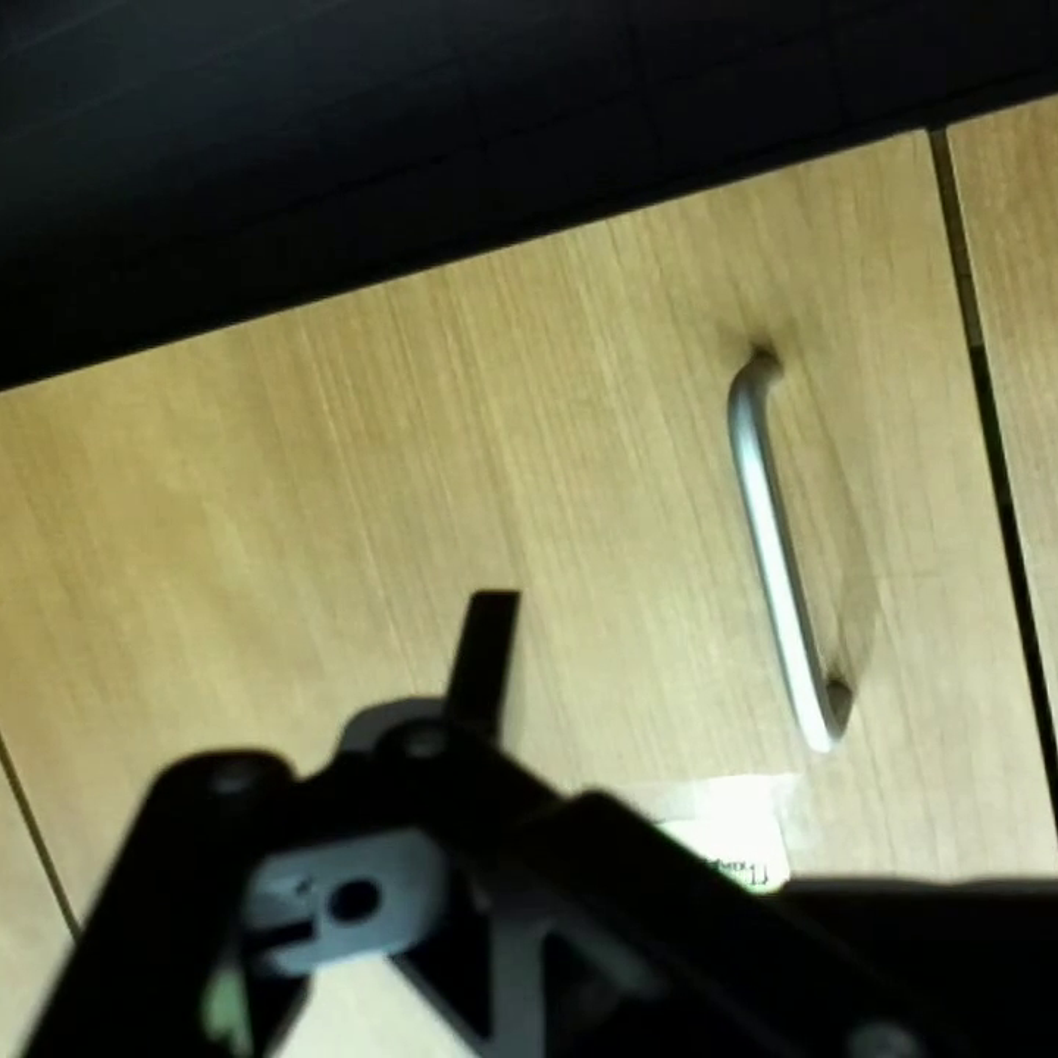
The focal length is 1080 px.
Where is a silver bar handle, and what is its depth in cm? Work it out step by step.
Position in the image: (779, 545)
Edges: (747, 364), (813, 750)
Size in pixels = √((813 − 747)² + (750 − 364)²) = 392 px
Actual size ≈ 10.2 cm
Distance = focal length × actual size / size in pixels = 1080 × 10.2 / 392 = 28.1 cm
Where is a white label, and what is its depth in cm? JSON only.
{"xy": [739, 842], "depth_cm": 33.3}
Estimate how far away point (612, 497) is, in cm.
31.5
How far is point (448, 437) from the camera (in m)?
0.33
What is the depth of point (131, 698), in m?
0.40
